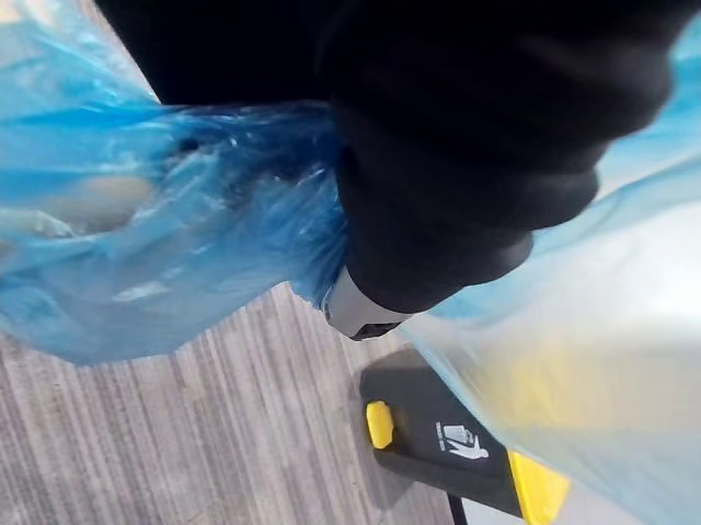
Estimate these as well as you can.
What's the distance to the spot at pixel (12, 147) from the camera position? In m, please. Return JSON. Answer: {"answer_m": 0.091}
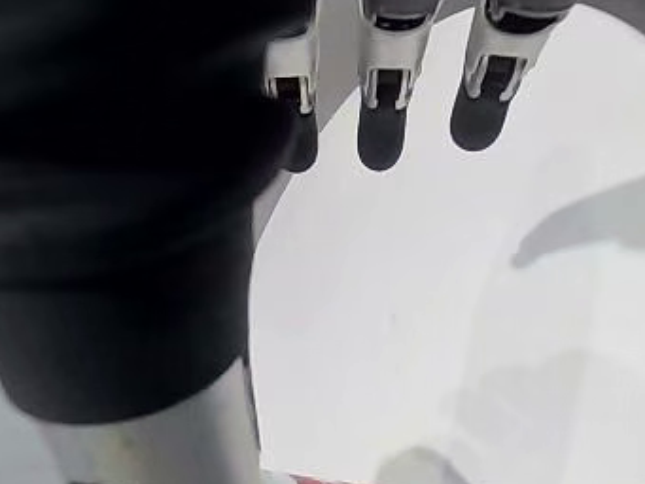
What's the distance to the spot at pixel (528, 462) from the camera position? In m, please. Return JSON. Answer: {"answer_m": 0.187}
